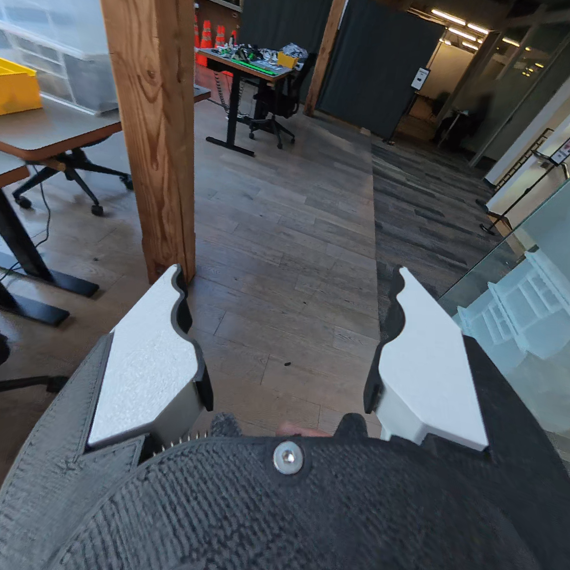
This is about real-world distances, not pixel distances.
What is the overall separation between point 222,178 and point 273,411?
82.18 inches

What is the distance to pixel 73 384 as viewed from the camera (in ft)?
0.224

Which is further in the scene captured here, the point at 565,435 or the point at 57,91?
the point at 565,435

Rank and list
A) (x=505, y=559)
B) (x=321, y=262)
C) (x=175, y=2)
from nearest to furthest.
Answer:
1. (x=505, y=559)
2. (x=175, y=2)
3. (x=321, y=262)

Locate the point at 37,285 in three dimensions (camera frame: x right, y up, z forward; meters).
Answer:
(-1.204, -0.003, 1.245)

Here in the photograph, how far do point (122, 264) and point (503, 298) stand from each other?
183.8cm

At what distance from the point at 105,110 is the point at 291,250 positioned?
1277mm

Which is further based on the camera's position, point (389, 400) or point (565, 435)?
point (565, 435)

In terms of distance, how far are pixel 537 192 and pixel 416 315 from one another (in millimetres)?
4961

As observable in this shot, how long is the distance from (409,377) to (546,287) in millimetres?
1097

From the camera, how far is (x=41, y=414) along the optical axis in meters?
0.927

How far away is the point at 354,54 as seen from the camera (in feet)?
14.748

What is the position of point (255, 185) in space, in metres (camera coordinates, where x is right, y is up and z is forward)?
(-0.289, 0.980, 2.470)

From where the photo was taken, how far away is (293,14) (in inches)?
177.77

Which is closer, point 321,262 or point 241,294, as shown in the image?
point 241,294

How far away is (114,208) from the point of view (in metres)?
1.746

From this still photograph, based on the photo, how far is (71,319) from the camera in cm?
117.8

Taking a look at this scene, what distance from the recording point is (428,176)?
14.094 ft

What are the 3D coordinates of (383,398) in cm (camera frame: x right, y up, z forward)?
(2.7, -3.1, 6.9)

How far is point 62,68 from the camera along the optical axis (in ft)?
2.782

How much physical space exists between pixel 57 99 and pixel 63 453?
1.367 metres

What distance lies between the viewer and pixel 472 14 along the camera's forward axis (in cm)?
487.7

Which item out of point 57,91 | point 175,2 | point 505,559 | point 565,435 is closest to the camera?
point 505,559
